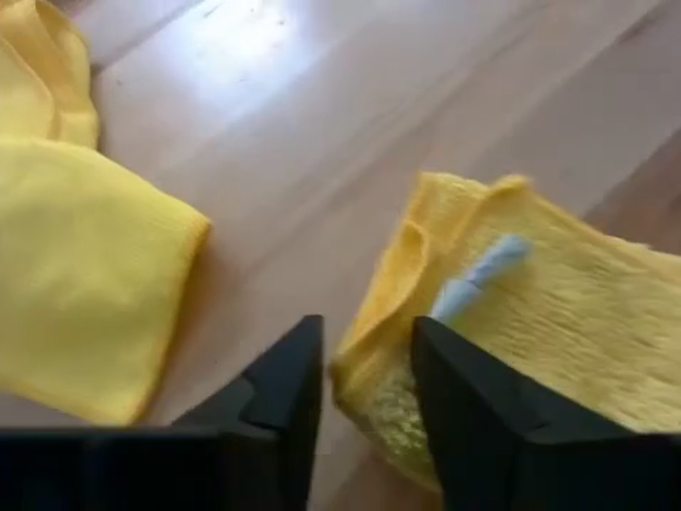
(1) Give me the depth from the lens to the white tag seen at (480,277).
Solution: 4.5 inches
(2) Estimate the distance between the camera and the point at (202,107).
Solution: 8.6 inches
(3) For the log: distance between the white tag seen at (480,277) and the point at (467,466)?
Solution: 2.0 inches
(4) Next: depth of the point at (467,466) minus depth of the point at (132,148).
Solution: -5.6 inches
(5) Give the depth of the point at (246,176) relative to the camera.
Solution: 7.7 inches
